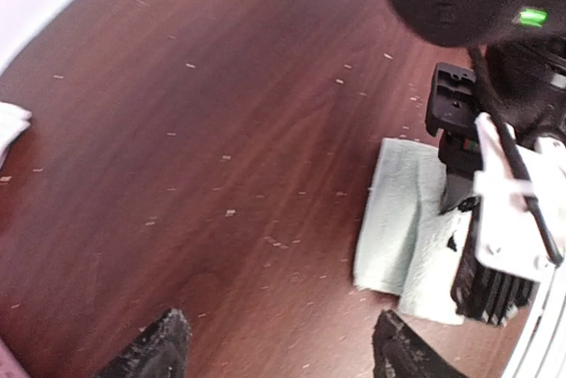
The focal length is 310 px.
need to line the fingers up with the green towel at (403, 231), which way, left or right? right
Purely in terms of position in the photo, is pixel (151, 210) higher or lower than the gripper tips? higher
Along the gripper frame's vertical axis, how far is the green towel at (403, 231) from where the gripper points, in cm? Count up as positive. -6.0
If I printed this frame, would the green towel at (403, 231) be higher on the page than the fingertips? yes
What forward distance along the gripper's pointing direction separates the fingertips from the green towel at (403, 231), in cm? 13.3
